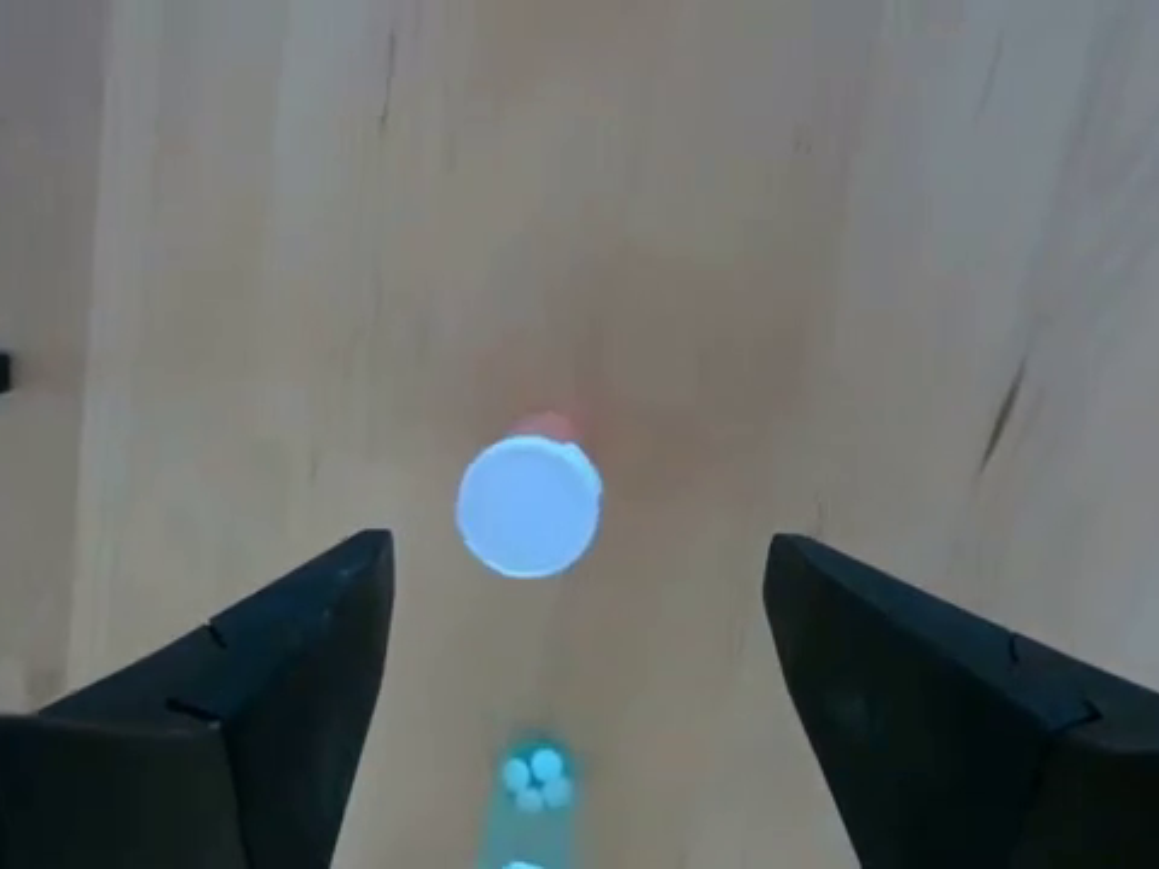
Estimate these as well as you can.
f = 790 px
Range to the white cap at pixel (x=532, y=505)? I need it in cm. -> 14.3 centimeters.
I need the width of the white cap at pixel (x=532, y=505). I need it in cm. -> 2.8 centimeters.
